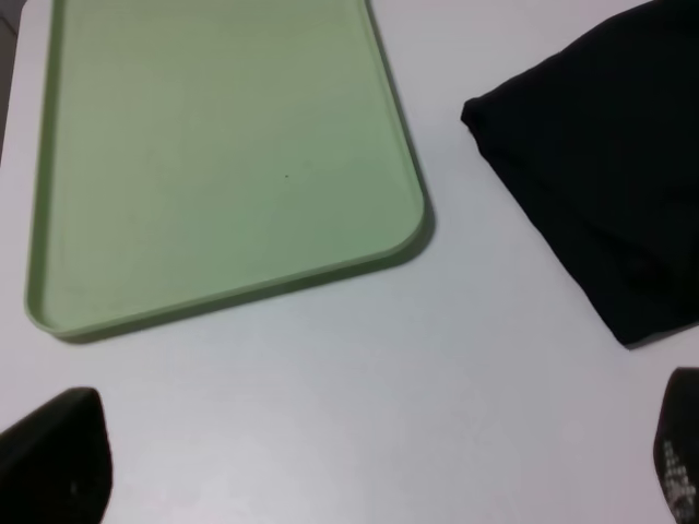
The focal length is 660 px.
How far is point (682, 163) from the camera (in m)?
0.397
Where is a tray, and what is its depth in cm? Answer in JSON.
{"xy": [220, 153], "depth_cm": 47.7}
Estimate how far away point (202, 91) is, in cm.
51.1
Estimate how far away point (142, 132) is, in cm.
49.9
